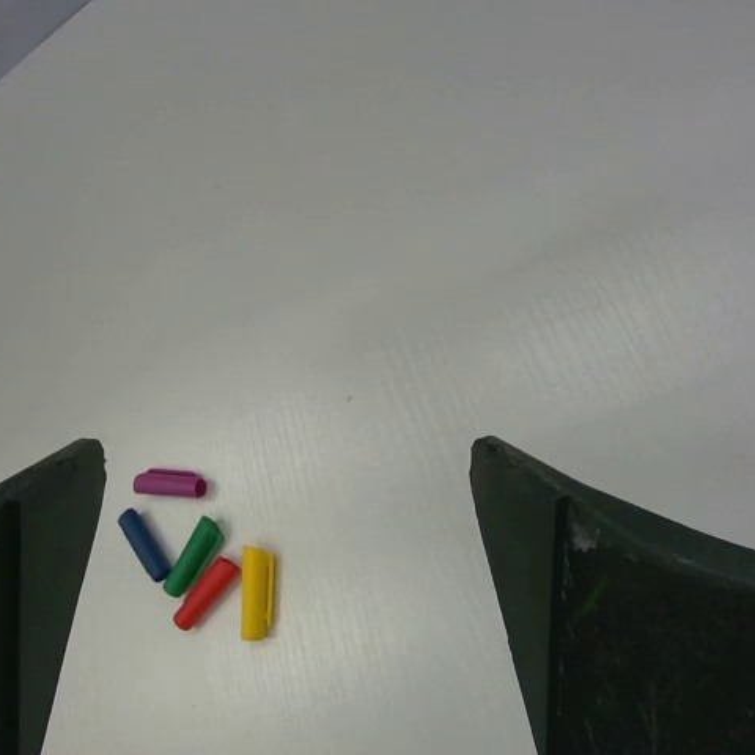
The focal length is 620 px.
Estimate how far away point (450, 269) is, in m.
0.28
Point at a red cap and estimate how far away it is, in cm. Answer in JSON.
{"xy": [222, 573], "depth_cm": 29.2}
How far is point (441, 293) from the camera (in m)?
0.28
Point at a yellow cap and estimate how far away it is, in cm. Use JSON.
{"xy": [257, 562], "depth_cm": 28.4}
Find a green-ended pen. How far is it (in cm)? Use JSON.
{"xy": [205, 543], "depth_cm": 30.3}
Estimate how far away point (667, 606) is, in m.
0.07
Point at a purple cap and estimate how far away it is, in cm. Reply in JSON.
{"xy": [180, 483], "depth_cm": 31.8}
